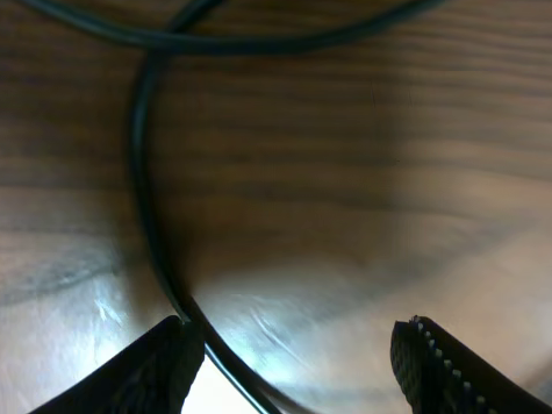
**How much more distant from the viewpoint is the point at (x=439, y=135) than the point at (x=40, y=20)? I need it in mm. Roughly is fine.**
21 millimeters.

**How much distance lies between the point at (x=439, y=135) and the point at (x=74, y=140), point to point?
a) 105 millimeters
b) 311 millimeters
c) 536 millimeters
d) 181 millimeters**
a

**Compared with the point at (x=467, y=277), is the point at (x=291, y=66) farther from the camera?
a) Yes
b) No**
b

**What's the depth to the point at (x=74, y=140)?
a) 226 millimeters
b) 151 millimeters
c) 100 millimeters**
c

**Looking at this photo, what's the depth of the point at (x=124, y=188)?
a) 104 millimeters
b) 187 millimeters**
a

